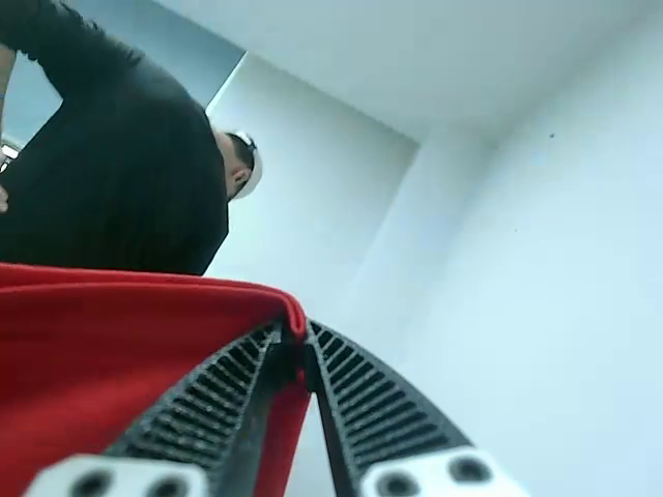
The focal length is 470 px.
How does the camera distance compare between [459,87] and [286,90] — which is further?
[286,90]

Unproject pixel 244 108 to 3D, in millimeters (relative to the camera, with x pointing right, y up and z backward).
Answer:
(-225, 374, -1309)

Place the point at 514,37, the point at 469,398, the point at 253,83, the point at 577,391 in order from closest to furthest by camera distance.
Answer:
the point at 577,391
the point at 469,398
the point at 514,37
the point at 253,83

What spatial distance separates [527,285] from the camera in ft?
2.421

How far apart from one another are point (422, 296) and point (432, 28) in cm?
59.9

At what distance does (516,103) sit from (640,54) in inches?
12.79

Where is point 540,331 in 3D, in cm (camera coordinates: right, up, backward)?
(29.8, -12.4, -65.7)

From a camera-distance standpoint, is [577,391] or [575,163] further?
[575,163]

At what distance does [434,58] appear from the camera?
3.573 feet

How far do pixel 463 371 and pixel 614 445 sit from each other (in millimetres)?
327

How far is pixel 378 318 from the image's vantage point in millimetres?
1081

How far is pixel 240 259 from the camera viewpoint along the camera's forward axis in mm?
1183

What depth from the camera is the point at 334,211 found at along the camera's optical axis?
4.092 feet

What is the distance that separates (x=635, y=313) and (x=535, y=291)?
0.630 ft

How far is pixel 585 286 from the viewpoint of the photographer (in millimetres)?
617

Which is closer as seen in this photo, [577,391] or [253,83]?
[577,391]

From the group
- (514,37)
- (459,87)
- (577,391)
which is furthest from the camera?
(459,87)

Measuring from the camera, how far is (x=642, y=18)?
806 millimetres

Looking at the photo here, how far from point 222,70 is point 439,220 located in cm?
173.4

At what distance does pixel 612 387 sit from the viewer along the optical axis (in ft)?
1.644

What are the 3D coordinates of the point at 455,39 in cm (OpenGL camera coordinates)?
(27.9, 43.8, -102.0)

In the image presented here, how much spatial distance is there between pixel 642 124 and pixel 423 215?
0.545 m

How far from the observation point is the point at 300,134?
1305 mm
